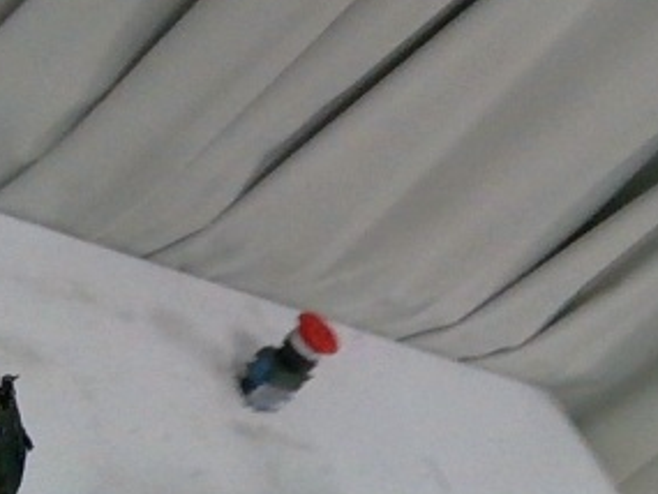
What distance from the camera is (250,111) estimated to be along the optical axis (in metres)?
0.602

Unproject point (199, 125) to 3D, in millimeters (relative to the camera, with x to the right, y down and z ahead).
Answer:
(-83, -78, 584)

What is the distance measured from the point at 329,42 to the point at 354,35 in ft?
0.055

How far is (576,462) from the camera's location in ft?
3.481

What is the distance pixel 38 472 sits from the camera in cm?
49.1

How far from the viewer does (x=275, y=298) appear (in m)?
0.802

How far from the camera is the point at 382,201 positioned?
736mm

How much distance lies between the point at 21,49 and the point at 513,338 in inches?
24.89

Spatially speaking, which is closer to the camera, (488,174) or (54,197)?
(54,197)

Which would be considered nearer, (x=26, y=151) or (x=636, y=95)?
(x=26, y=151)

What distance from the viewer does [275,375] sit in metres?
0.662

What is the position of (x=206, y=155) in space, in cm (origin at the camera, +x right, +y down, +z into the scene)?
(-8.3, -6.2, 62.2)

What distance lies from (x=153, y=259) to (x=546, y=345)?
48.3cm

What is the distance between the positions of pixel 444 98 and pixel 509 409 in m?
0.477

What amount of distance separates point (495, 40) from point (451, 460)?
0.391m

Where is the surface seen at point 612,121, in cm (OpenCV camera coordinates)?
(23.4, -10.4, 76.2)

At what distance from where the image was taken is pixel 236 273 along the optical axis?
756 mm

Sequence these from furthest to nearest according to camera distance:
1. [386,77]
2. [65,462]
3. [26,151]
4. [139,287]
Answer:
[139,287]
[386,77]
[26,151]
[65,462]

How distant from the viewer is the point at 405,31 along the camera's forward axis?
23.21 inches

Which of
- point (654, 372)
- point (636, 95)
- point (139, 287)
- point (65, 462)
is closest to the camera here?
point (65, 462)

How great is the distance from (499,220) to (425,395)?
0.196 metres

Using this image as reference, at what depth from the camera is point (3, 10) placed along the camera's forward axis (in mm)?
489

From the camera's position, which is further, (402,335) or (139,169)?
(402,335)
